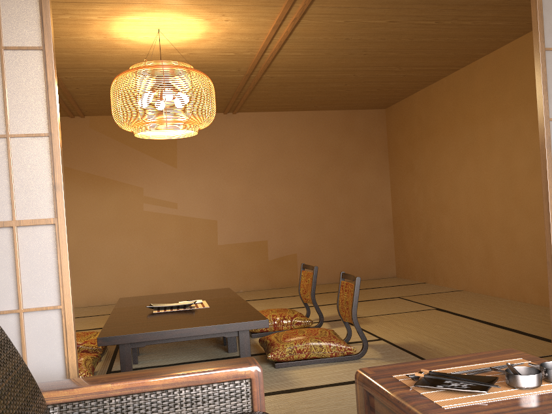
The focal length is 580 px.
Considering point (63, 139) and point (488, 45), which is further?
point (63, 139)

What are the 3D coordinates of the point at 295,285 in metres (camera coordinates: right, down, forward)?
(0.28, 1.12, 8.22)

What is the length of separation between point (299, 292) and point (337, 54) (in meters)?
2.29

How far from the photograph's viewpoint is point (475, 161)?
6220 millimetres

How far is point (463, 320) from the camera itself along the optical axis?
15.8 feet

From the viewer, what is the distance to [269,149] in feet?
27.0

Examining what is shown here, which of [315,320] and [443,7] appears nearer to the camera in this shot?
[443,7]

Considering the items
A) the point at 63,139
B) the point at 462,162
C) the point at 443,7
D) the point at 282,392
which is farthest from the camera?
the point at 63,139

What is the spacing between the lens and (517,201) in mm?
5526

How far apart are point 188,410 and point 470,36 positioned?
4.66m

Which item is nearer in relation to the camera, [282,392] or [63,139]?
[282,392]

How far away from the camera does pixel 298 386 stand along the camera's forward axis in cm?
325

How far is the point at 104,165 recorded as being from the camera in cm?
777

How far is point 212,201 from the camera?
8030 mm

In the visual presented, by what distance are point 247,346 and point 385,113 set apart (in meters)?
5.79

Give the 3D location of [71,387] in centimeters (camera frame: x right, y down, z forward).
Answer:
(-56, 50, 160)

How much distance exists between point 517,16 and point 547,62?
158 cm

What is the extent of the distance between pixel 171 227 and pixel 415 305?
11.9 ft

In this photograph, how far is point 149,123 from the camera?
4.30 metres

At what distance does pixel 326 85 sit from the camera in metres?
6.86

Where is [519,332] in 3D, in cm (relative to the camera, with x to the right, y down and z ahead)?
(181, 93, 421)

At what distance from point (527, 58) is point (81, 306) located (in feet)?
19.8

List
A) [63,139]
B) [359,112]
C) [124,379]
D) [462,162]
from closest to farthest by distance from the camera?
[124,379]
[462,162]
[63,139]
[359,112]
